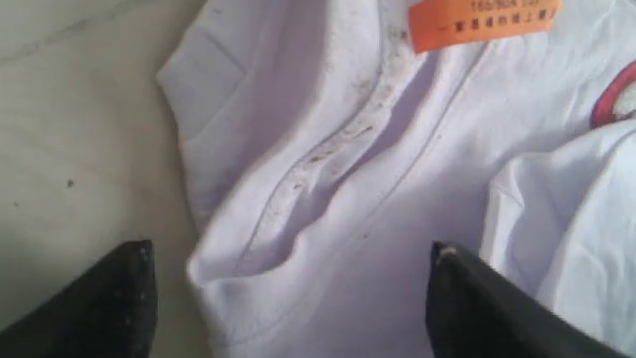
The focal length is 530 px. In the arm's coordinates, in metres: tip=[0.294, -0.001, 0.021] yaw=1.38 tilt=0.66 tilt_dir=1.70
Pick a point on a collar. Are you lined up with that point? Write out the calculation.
Collar: at (271, 196)
Spot straight below the gripper: (247, 251)
Offset right in the picture ≈ 0.007 m
Offset up in the picture ≈ 0.013 m
Picture right, in the arm's axes = (cos(yaw), sin(yaw)) = (cos(1.38), sin(1.38)) = (0.190, 0.982)
Picture up, in the arm's axes = (-sin(yaw), cos(yaw)) = (-0.982, 0.190)
Move = offset right × picture right + offset up × picture up = 0.007 × (0.190, 0.982) + 0.013 × (-0.982, 0.190) = (-0.011, 0.009) m
Target = tip + move = (0.294, -0.001) + (-0.011, 0.009) = (0.283, 0.008) m
Length of the move = √((-0.011)² + 0.009²) = 0.014 m
Lined up (within 0.02 m)? 0.014 < 0.02, so yes
